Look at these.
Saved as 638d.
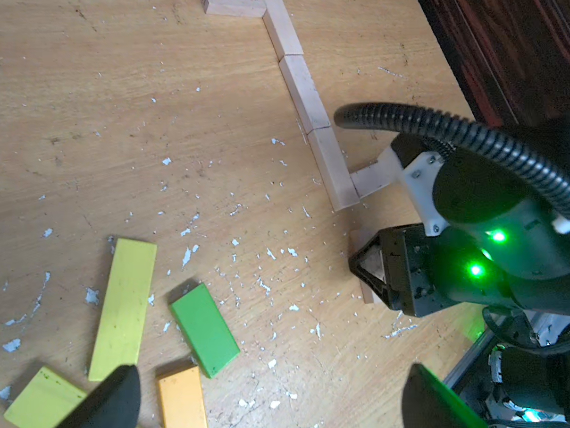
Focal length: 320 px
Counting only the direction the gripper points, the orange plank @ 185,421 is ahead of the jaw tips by 70 mm.
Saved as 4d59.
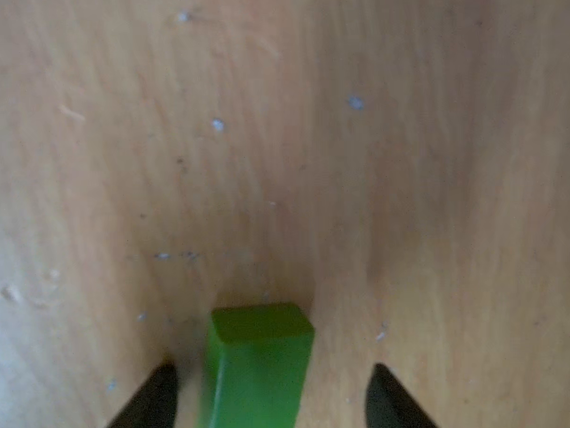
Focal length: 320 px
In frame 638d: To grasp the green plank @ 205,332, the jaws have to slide left.
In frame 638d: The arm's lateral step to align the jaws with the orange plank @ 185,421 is 55 mm to the left.
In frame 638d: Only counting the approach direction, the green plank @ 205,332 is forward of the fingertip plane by 112 mm.
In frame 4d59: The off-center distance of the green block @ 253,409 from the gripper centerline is 3 mm to the left.
